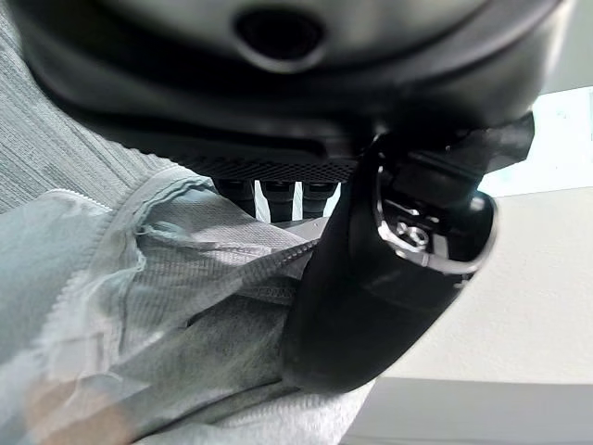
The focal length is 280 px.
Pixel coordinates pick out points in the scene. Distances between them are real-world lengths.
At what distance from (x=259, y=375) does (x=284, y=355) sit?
0.01 metres

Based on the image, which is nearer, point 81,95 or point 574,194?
point 81,95

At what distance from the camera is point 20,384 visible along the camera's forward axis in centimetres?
9.2

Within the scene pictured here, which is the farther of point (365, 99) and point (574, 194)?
point (574, 194)

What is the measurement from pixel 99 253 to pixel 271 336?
76 mm

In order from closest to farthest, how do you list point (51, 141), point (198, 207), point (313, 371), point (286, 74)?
point (286, 74), point (313, 371), point (198, 207), point (51, 141)

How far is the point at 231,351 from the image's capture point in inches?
3.43

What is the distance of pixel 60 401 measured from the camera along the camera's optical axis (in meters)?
0.09

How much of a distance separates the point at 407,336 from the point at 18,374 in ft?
0.41

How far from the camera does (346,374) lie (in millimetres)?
74

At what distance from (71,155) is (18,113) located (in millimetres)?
120

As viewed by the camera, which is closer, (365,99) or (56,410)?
(365,99)

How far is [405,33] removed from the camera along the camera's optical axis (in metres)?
0.04

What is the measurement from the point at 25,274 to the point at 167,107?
0.12 m

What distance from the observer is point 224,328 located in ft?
0.29

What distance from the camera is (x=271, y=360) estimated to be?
0.09 metres

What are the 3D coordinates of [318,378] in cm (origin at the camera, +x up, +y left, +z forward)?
(-4.0, -0.2, 7.8)

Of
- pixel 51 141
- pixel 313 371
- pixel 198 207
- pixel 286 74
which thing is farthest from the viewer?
pixel 51 141

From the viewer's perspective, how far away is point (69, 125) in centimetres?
66.6

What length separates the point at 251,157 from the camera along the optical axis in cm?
6.9

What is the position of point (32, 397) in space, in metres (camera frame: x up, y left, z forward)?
(-0.053, 0.090, 0.090)

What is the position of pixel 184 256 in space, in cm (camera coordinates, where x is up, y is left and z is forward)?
(-0.8, 4.2, 9.5)
